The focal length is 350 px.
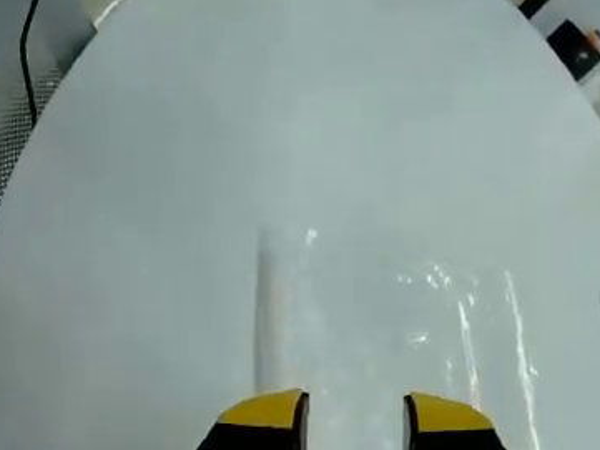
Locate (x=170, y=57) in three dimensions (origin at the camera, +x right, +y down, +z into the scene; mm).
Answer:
(-105, -128, 238)

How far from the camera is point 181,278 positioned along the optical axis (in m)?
0.17

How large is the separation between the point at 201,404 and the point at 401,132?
0.26 metres

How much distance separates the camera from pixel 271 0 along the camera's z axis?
0.33 meters

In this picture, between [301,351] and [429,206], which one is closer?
[301,351]

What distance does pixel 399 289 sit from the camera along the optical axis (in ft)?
0.70

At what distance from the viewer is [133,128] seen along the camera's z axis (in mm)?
200

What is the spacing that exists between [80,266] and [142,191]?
55 mm

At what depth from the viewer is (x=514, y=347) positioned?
225 millimetres

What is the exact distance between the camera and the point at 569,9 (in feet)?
6.27

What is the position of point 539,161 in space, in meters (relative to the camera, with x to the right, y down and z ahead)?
(0.318, -0.087, 0.387)

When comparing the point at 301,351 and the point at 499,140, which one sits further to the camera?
the point at 499,140

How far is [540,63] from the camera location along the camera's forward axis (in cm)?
70.8

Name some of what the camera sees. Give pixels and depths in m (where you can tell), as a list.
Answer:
- clear plastic zip bag [384, 314]
- white table [235, 98]: 0.241 m

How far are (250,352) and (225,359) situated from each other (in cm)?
1.3

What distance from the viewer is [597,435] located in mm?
208

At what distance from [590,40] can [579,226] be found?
2.58 meters

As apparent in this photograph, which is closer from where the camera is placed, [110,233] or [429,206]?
[110,233]
